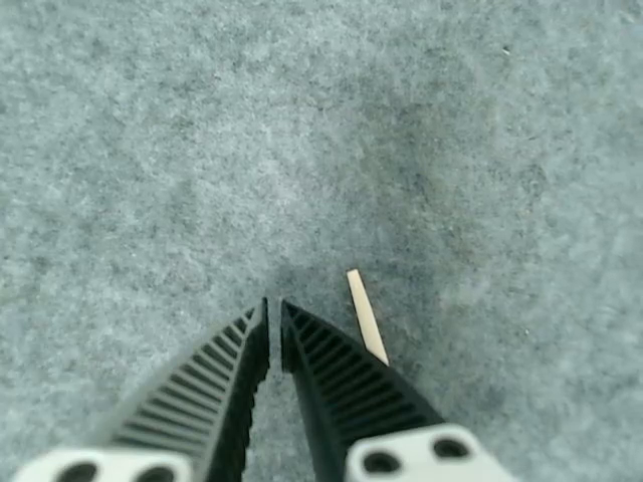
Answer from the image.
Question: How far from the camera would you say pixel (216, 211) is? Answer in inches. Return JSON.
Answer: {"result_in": 6.9}

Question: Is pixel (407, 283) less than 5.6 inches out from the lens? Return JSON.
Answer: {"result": false}

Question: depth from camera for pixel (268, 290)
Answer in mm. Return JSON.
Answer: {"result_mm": 174}

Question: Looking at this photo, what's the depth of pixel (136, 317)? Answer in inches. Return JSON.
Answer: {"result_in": 6.8}

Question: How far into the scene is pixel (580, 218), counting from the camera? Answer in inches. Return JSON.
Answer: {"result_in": 7.0}

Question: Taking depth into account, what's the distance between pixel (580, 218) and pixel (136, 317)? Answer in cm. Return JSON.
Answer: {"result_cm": 17.4}

